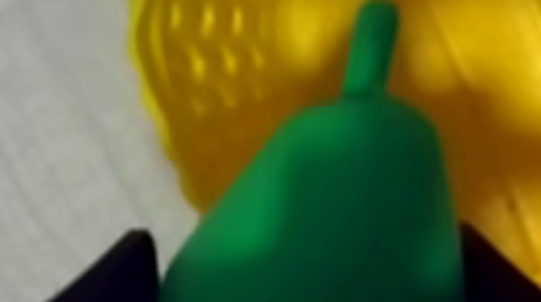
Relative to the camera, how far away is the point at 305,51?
0.884 feet

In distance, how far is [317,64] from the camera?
10.60 inches

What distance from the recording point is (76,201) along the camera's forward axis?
303 millimetres

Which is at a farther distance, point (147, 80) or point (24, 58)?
point (24, 58)

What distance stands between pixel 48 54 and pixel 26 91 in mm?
22

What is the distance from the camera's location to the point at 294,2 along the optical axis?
0.267 meters

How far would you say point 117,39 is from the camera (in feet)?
0.948

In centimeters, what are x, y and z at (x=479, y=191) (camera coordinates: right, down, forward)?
(8.6, 1.7, 26.2)

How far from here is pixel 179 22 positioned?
0.651 feet

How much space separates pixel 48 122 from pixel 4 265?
8.1cm

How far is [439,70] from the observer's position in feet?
0.852

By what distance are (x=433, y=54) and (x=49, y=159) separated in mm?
184

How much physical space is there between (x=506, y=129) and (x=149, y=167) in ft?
0.512

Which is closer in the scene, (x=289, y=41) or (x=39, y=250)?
(x=289, y=41)

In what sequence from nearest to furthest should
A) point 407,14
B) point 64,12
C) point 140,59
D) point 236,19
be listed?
1. point 140,59
2. point 236,19
3. point 407,14
4. point 64,12

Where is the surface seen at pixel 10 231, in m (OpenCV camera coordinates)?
(-0.132, 0.042, 0.313)

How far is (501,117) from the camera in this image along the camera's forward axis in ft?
0.843

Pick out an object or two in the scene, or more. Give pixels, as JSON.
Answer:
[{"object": "pear", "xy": [319, 221]}]
